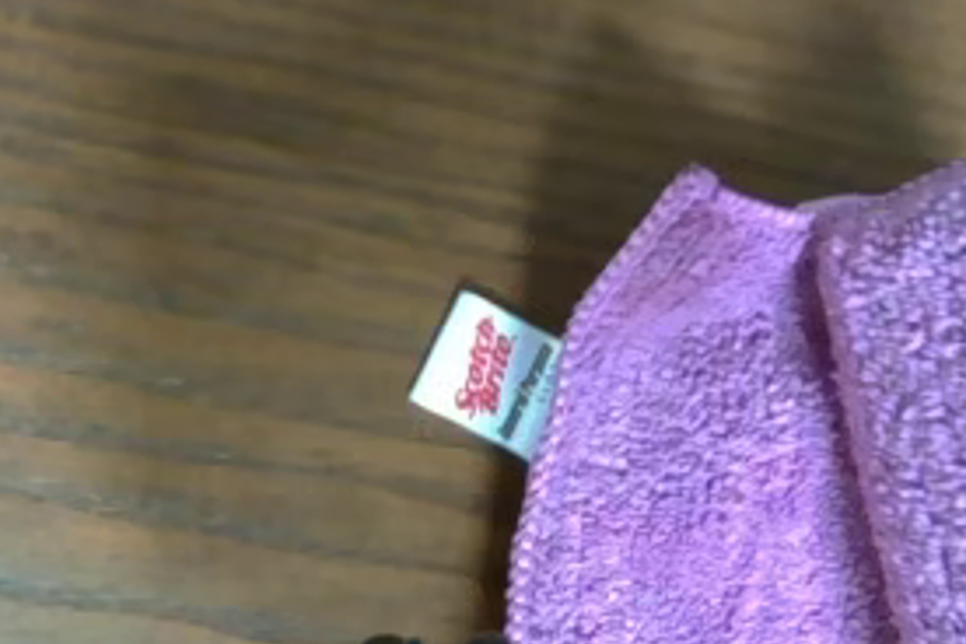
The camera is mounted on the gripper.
**Question:** Find the distance between the white label and the camera. (Unit: cm) Tell me briefly.
**Answer:** Estimated at 19.2 cm.

**Question:** Am I right that the white label is wider than 1 cm? Answer yes or no.
**Answer:** yes

**Question:** Tell me the distance between the camera and the purple cloth. (Unit: cm) Tell me briefly.
**Answer:** Approximately 14.8 cm.

